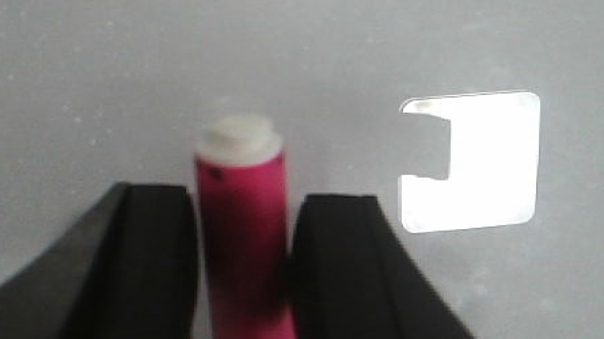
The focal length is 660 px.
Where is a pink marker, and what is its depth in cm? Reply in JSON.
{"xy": [240, 157], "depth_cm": 10.3}
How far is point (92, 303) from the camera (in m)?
0.084
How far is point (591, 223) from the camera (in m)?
0.134
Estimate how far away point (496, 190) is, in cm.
13.0
